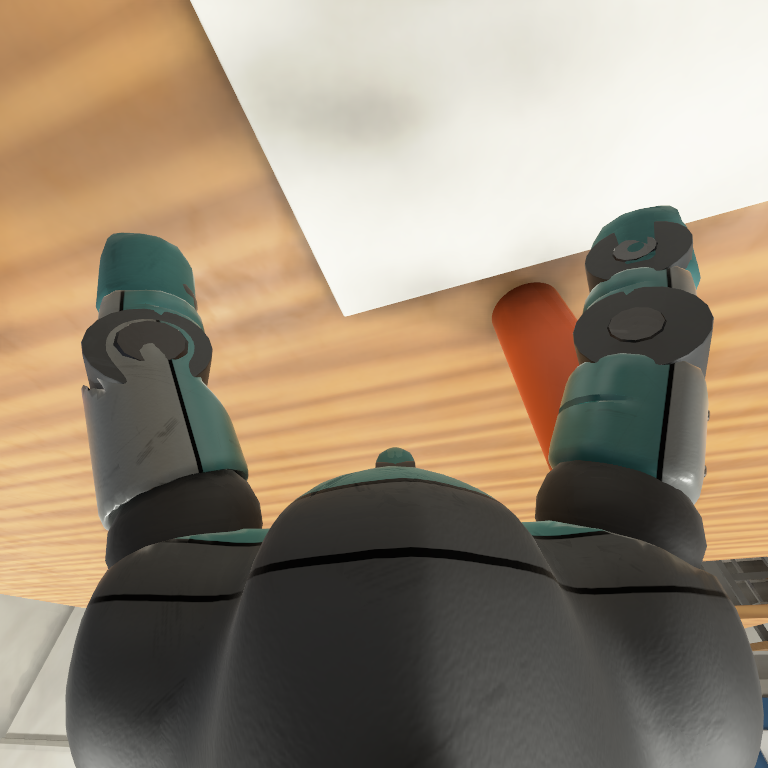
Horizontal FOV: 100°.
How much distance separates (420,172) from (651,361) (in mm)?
143

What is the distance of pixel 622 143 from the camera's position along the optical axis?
150 millimetres

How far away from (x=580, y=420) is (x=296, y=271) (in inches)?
7.70

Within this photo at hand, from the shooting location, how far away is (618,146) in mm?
150

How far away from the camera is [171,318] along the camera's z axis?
7.5 centimetres

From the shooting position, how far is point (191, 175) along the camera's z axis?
0.562ft

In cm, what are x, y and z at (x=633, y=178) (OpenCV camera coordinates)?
(12.5, -10.3, 16.0)

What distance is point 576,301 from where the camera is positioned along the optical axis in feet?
0.751

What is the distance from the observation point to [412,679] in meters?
0.023

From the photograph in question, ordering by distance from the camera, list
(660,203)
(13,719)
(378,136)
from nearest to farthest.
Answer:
(378,136) → (660,203) → (13,719)

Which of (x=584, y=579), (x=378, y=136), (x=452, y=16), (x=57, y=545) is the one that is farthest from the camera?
(x=57, y=545)

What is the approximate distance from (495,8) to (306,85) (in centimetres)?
7.7

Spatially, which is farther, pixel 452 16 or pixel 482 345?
pixel 482 345

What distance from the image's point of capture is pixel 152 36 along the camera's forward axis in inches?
5.29

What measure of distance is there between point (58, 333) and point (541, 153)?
13.72 inches

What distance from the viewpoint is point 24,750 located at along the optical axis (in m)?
2.323

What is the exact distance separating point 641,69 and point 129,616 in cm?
23.0

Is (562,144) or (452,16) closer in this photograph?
(452,16)

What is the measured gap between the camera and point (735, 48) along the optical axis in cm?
12.7

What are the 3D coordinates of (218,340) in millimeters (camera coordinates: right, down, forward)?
(-131, -35, 254)

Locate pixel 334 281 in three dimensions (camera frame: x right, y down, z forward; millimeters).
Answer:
(-31, -64, 200)

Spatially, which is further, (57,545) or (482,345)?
(57,545)

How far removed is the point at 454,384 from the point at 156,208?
0.804ft
